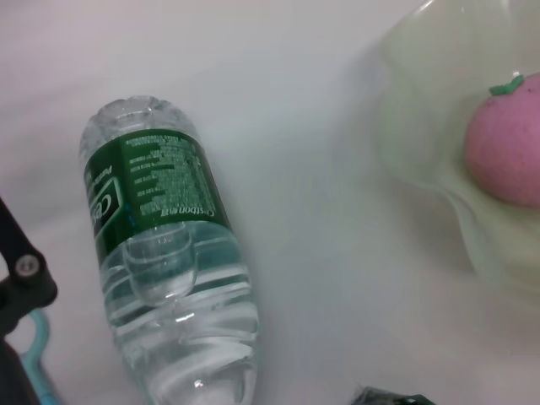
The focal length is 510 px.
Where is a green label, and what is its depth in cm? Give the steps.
Position in the image: (160, 181)
Opposite edges: (89, 205), (209, 172)
Span in pixels = √((209 - 89)² + (205 - 172)²) = 124 px
Actual span ≈ 5.5 cm
Depth = focal length · actual span / span in pixels = 510 · 5.5 / 124 = 22.6 cm
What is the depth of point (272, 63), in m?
0.332
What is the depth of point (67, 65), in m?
0.348
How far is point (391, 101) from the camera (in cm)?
25.4
